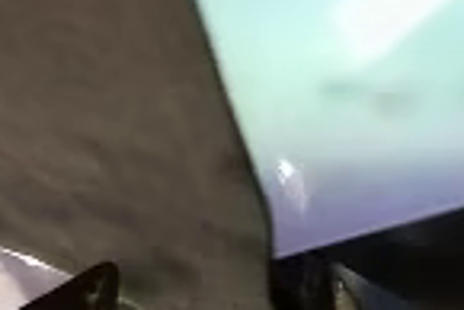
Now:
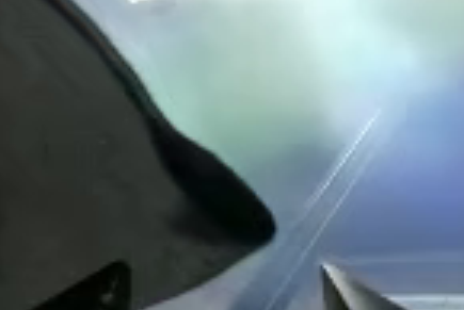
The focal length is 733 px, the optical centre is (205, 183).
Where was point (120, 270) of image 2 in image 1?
on the gripper
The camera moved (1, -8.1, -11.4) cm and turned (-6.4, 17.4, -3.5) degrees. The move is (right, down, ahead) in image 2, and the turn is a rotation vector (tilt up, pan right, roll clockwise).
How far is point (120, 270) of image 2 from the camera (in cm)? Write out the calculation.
Same point in image 1: it moves with the camera, so can't triangulate
Depth by eye: about 19.0 cm
